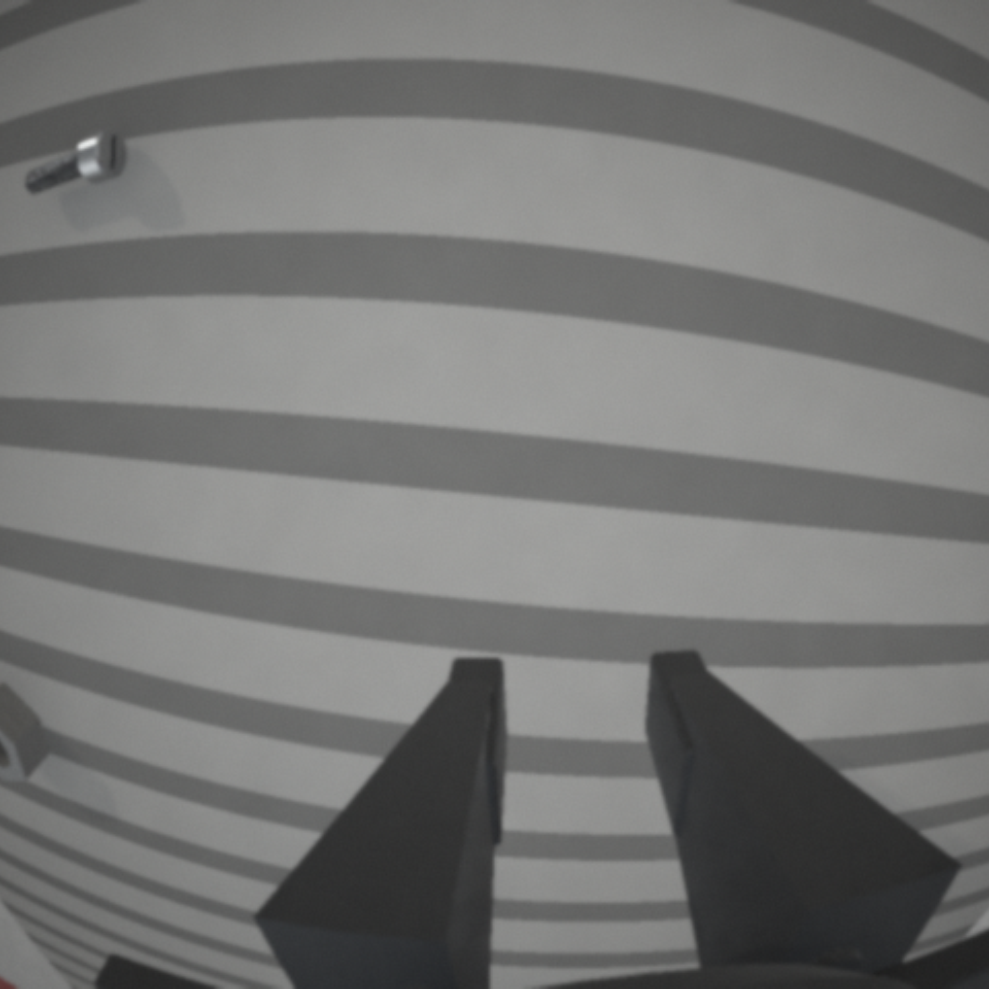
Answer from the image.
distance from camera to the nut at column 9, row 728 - 16.3 cm
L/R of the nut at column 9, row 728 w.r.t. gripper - Left
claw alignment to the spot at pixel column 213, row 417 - Left by 9.6 cm, then up by 5.1 cm
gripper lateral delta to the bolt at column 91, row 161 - Left by 12.5 cm
